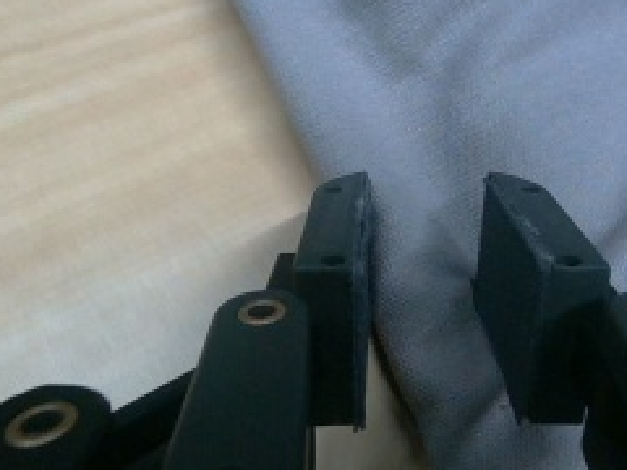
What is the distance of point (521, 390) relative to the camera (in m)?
0.076

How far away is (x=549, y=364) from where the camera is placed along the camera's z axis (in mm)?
72

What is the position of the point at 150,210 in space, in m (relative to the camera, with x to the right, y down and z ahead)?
(-0.033, -0.005, 0.122)

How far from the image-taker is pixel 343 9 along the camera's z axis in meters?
0.133

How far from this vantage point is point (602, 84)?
0.383ft

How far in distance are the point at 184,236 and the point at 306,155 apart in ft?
0.098

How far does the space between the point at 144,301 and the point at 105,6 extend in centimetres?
8.5

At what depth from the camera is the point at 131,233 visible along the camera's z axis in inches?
4.71

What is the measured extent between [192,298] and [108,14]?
0.084 m

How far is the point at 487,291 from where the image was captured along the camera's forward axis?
0.089 m

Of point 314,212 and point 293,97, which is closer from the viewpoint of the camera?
point 314,212

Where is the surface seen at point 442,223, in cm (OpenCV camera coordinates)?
(2.3, -0.2, 10.1)

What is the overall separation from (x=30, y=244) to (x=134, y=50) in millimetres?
54

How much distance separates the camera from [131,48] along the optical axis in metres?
0.144

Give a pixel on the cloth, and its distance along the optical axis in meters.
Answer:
(607, 90), 0.116 meters

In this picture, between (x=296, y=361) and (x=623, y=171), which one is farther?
(x=623, y=171)

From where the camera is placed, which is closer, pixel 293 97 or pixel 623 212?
pixel 623 212

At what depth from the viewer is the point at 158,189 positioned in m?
0.124
